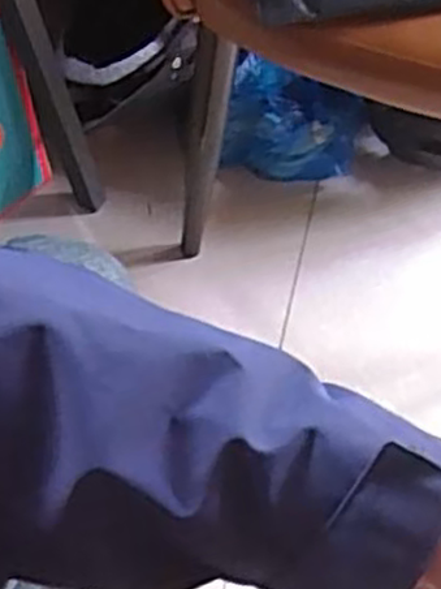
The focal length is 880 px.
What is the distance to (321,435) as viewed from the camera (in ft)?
1.062

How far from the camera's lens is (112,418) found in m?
0.327

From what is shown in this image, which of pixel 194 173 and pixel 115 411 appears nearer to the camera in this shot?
pixel 115 411

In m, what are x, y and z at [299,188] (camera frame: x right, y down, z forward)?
(0.096, -0.128, 1.052)

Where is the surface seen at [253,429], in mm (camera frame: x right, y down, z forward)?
(12, 47, 325)

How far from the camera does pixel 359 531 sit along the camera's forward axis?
321mm

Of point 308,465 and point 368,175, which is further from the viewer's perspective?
point 368,175

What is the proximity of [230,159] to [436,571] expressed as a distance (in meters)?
0.771

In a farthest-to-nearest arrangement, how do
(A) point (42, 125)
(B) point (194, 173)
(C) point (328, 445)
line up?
1. (A) point (42, 125)
2. (B) point (194, 173)
3. (C) point (328, 445)

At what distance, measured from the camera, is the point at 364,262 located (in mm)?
1024

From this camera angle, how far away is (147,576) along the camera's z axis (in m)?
0.354

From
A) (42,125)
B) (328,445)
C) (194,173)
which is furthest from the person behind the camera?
(42,125)

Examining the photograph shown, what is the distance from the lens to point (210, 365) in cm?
33.4

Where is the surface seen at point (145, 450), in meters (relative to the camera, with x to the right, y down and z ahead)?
(-0.026, 0.054, 0.328)

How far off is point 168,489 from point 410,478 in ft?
0.280

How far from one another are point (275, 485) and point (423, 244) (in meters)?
0.743

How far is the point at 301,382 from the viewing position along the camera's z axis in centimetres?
34.1

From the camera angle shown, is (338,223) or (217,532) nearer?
(217,532)

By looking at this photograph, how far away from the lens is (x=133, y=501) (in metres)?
0.330

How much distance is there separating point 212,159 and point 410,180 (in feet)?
1.083

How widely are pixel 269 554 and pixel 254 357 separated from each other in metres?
0.071

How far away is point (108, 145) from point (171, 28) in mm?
210

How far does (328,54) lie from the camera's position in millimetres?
624
